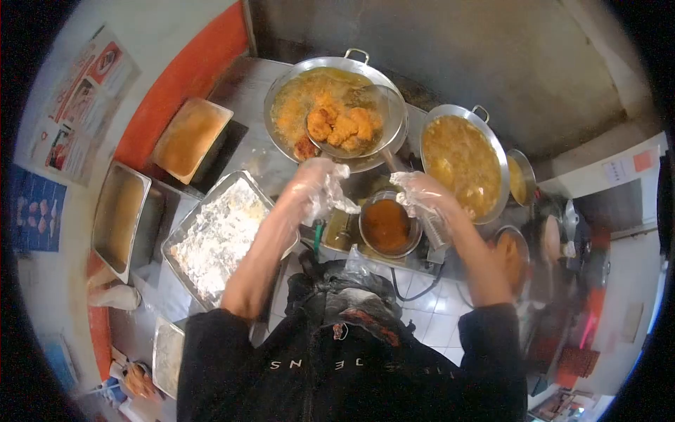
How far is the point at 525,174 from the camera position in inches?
39.57

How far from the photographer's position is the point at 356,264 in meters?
0.544

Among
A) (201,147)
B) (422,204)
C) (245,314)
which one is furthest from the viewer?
(201,147)

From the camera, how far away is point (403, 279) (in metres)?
1.491

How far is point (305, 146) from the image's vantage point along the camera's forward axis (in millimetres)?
619

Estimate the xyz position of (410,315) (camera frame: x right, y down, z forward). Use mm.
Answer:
(536, 875, 1508)

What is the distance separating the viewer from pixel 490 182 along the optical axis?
29.27 inches

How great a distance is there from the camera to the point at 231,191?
581 millimetres

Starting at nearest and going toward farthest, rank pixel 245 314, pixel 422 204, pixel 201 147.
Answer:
pixel 245 314 < pixel 422 204 < pixel 201 147

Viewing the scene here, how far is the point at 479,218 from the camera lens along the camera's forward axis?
0.712 meters

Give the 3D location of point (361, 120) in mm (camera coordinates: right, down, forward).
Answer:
(59, -281, 674)

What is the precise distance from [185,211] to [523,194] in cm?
169.2

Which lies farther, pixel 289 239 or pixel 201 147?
pixel 201 147

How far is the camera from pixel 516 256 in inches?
33.94

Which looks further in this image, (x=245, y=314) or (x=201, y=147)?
(x=201, y=147)

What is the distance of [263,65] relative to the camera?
88.0 cm

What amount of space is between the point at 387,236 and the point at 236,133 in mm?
779

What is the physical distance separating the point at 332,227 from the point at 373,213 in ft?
0.732

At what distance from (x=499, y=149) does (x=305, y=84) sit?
846 mm

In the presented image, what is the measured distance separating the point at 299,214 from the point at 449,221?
0.259 meters

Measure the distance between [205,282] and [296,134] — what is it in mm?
531

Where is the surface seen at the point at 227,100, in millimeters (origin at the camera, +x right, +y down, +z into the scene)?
(-553, -501, 842)
